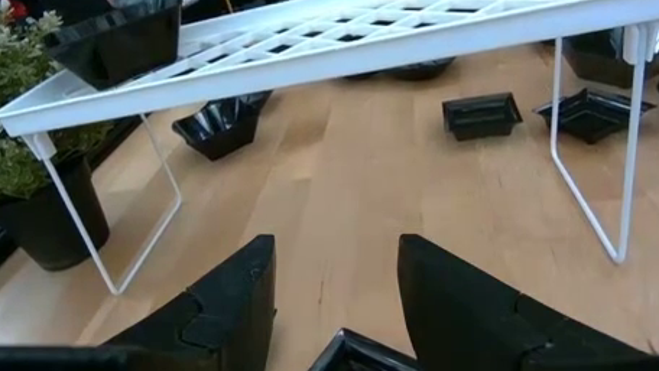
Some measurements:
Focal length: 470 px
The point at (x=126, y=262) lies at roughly 37.1 centimeters from the camera.
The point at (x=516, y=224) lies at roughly 31.9 centimeters from the camera.
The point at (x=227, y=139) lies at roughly 49.0 centimeters from the camera.
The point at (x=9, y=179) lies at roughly 29.4 centimeters from the camera.
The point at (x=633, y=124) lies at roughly 23.7 centimeters from the camera.
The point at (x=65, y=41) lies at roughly 26.6 centimeters from the camera.
